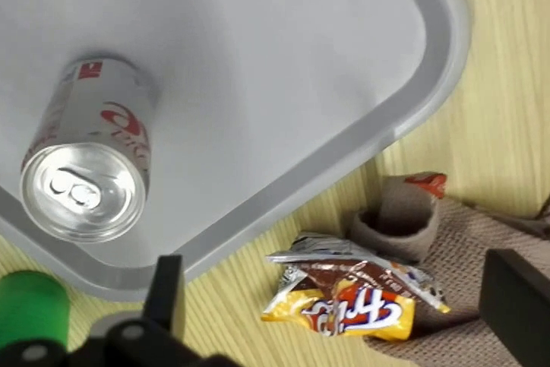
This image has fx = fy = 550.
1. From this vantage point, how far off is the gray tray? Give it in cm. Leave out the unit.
32
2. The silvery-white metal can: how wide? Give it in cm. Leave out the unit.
5
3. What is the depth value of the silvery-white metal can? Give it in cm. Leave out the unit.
24
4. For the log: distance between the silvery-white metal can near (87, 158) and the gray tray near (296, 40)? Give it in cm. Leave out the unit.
15
